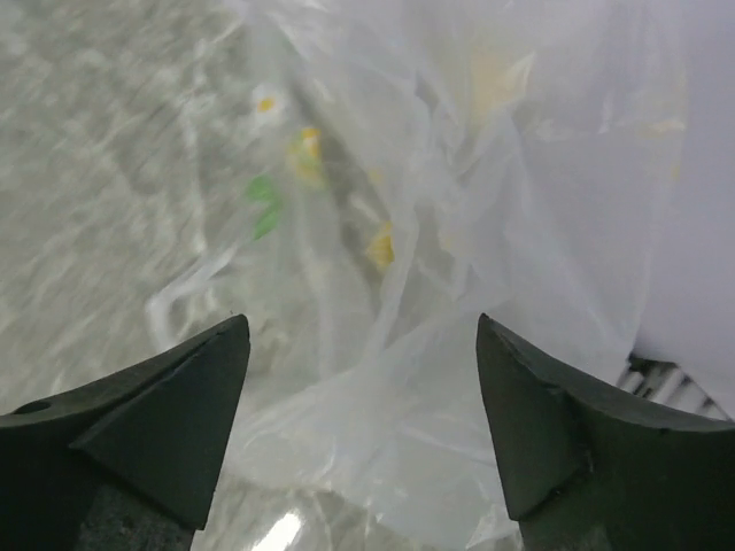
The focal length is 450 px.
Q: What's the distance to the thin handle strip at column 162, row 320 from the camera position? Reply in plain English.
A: The camera is separated from the thin handle strip at column 162, row 320 by 0.343m.
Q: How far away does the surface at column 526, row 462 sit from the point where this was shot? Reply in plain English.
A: From the look of it, the surface at column 526, row 462 is 0.100m from the camera.
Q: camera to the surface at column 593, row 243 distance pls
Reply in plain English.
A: In this image, the depth of the surface at column 593, row 243 is roughly 0.362m.
